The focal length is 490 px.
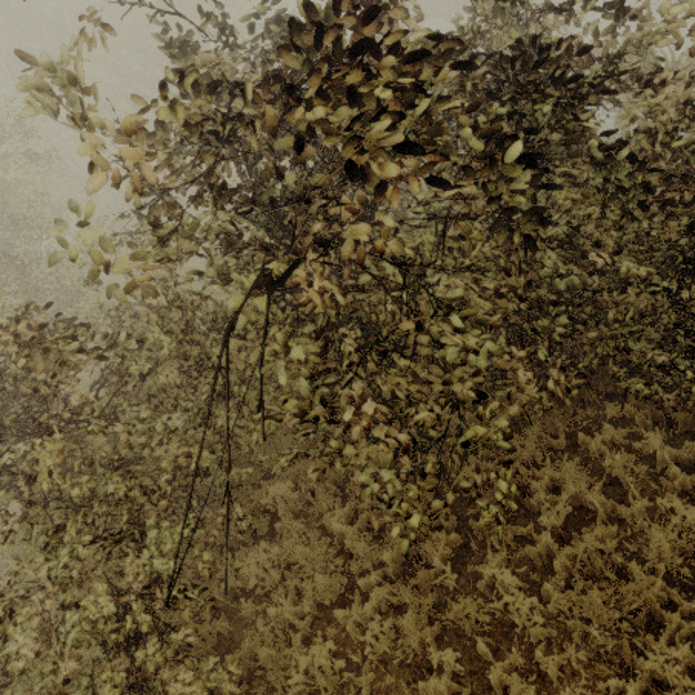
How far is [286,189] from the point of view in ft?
13.0

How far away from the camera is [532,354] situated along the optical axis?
657 centimetres

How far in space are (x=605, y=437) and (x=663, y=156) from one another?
12.5 ft

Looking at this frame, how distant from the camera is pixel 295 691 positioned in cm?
611

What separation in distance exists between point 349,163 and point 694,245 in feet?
14.1

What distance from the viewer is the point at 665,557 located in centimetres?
587

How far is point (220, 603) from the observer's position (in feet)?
24.8

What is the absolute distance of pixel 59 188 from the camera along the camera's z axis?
2017 cm

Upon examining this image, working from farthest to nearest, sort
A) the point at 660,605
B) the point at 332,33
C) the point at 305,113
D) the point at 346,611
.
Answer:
the point at 346,611 > the point at 660,605 > the point at 305,113 > the point at 332,33

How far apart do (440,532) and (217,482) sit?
3.21 metres

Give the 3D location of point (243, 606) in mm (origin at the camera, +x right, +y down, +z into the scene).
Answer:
(-1485, 3562, 7267)

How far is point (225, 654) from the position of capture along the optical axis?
23.2 feet

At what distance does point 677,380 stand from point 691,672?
9.87 ft

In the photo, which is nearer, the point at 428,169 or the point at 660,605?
the point at 428,169

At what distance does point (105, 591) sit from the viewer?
4.48m

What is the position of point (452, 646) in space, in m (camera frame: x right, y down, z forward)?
(1.18, 3.39, 6.20)

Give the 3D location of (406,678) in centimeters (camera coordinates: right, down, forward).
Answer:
(64, 372, 615)

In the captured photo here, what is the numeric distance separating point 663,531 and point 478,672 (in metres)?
2.64

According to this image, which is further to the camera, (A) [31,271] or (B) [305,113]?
(A) [31,271]

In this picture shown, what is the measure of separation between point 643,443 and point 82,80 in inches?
295

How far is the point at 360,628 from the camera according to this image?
6643 millimetres

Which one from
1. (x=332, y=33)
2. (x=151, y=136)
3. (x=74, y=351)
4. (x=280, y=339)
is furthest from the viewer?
(x=74, y=351)

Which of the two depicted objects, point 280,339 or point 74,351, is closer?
point 280,339
